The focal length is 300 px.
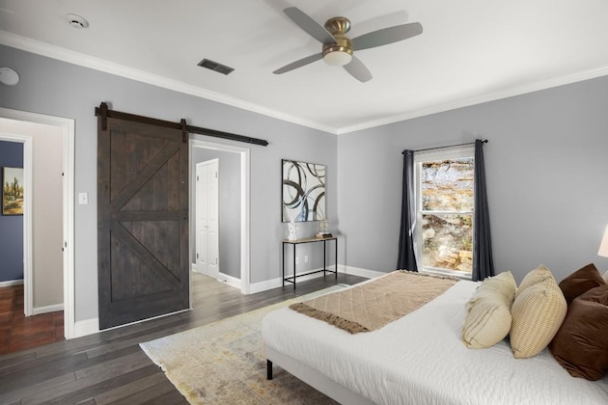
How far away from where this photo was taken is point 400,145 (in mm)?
4936

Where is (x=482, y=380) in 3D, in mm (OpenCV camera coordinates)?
(763, 764, 1305)

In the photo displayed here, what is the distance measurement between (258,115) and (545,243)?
408 centimetres

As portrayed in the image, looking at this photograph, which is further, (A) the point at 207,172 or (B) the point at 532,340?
(A) the point at 207,172

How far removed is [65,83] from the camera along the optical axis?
2.94m

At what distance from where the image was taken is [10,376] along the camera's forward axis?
90.7 inches

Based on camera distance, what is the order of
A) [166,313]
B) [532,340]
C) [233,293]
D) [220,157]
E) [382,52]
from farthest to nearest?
[220,157]
[233,293]
[166,313]
[382,52]
[532,340]

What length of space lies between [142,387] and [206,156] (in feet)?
14.0

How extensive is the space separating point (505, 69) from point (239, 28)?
2792 mm

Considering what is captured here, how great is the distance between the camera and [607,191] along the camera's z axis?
3.22 metres

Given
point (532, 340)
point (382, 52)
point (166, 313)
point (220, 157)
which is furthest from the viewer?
point (220, 157)

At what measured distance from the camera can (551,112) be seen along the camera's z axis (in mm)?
3568

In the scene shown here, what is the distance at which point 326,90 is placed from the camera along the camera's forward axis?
388 centimetres

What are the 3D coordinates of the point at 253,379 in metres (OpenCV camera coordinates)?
(-0.37, 1.30, 2.22)

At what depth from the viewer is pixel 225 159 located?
17.1 feet

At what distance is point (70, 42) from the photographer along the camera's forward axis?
9.09ft

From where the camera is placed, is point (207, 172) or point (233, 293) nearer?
point (233, 293)

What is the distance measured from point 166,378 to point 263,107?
3.59 meters

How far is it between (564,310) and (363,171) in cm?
409

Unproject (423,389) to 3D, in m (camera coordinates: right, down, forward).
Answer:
(0.52, 0.82, 1.34)

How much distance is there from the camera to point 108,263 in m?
3.16

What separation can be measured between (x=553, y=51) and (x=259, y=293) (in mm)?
4369

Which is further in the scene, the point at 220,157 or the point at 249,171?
the point at 220,157
